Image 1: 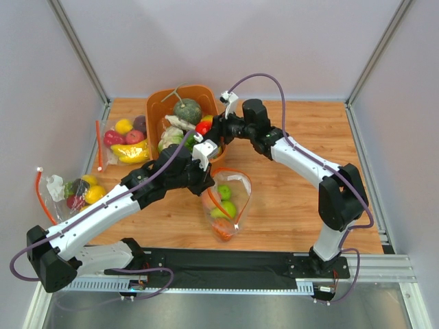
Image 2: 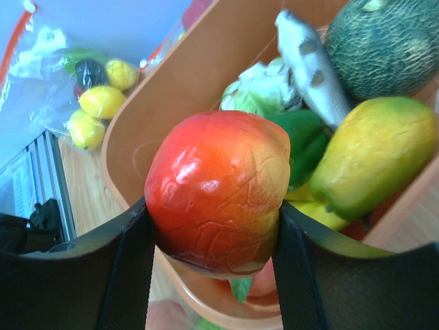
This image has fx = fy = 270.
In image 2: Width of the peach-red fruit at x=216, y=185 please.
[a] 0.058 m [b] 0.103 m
a
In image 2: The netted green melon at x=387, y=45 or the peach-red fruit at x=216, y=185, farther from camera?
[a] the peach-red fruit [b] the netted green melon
b
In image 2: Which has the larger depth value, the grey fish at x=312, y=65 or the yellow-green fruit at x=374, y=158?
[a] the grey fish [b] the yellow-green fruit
a
